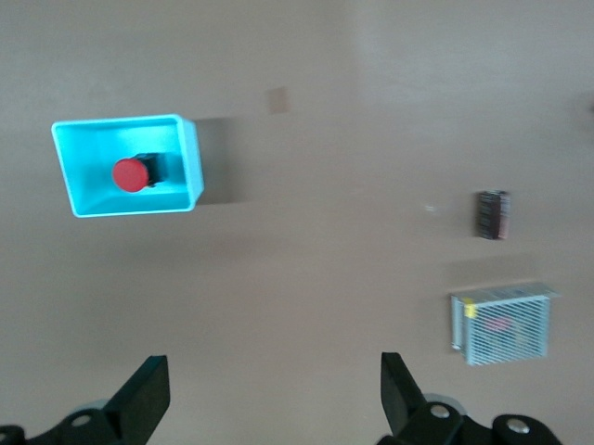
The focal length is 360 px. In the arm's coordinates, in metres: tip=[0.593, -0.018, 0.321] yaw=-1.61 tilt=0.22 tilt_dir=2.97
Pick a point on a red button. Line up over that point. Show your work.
Red button: at (131, 173)
Going straight down, the gripper lands at: (298, 196)
Error right in the picture ≈ -0.183 m
Error up in the picture ≈ 0.047 m
Picture right, in the arm's axes = (cos(yaw), sin(yaw)) = (cos(-1.61), sin(-1.61)) = (-0.039, -0.999)
Picture up, in the arm's axes = (-sin(yaw), cos(yaw)) = (0.999, -0.039)
Move = error right × picture right + error up × picture up = -0.183 × (-0.039, -0.999) + 0.047 × (0.999, -0.039) = (0.054, 0.181) m
Target = tip + move = (0.593, -0.018) + (0.054, 0.181) = (0.647, 0.163) m
Distance to move = √(0.054² + 0.181²) = 0.189 m
Lined up before moving (within 0.02 m)? 0.189 ≥ 0.02, so no
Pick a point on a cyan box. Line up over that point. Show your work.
Cyan box: at (190, 158)
Going straight down, the gripper lands at: (298, 196)
Error right in the picture ≈ -0.123 m
Error up in the picture ≈ 0.059 m
Picture right, in the arm's axes = (cos(yaw), sin(yaw)) = (cos(-1.61), sin(-1.61)) = (-0.039, -0.999)
Picture up, in the arm's axes = (-sin(yaw), cos(yaw)) = (0.999, -0.039)
Move = error right × picture right + error up × picture up = -0.123 × (-0.039, -0.999) + 0.059 × (0.999, -0.039) = (0.064, 0.121) m
Target = tip + move = (0.593, -0.018) + (0.064, 0.121) = (0.657, 0.103) m
Distance to move = √(0.064² + 0.121²) = 0.137 m
Lined up before moving (within 0.02 m)? 0.137 ≥ 0.02, so no
